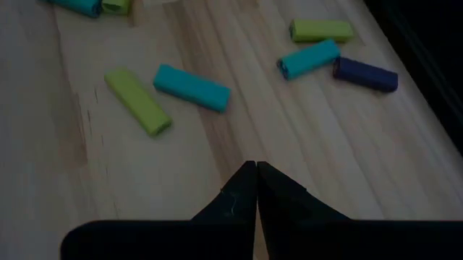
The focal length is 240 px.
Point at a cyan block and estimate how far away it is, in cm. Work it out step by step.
Pixel: (319, 54)
Opposite edges: (304, 49), (313, 68)
Size in the image = √((313 - 304)² + (68 - 49)²) = 21 px
True size ≈ 2.5 cm
Distance = focal length × true size / size in the image = 240 × 2.5 / 21 = 28.6 cm
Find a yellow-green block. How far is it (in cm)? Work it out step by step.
Pixel: (307, 29)
Opposite edges: (289, 30), (352, 30)
Size in the image = 352 - 289 = 63 px
True size ≈ 8.1 cm
Distance = focal length × true size / size in the image = 240 × 8.1 / 63 = 30.9 cm
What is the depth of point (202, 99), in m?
0.234
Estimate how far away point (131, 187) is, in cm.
21.0
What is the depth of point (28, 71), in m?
0.229
